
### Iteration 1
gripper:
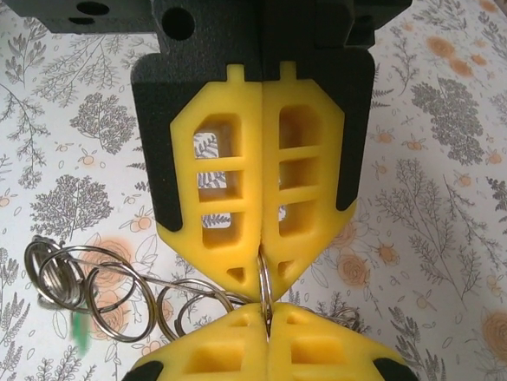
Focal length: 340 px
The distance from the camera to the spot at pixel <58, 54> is 14.2 inches.
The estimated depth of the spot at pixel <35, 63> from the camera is 13.8 inches.

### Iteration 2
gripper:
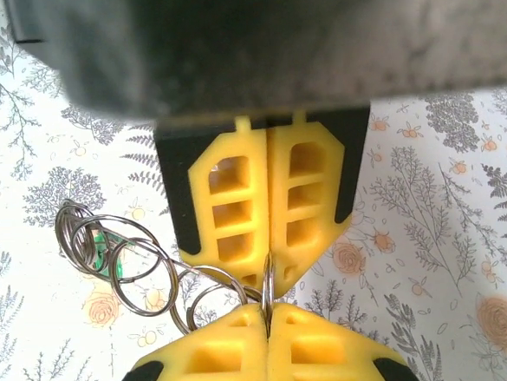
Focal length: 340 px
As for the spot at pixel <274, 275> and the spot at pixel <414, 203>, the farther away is the spot at pixel <414, 203>.
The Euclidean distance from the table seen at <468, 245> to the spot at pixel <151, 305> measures 11.3 inches.
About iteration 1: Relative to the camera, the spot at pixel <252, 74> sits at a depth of 2.8 inches.
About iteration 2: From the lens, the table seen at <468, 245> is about 12.3 inches away.
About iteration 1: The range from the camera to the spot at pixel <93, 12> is 3.0 inches.
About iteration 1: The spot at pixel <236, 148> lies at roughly 3.2 inches from the camera.
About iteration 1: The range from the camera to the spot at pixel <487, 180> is 14.1 inches.
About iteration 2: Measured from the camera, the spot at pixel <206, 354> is 2.8 inches away.
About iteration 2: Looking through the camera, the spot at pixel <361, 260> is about 11.5 inches away.
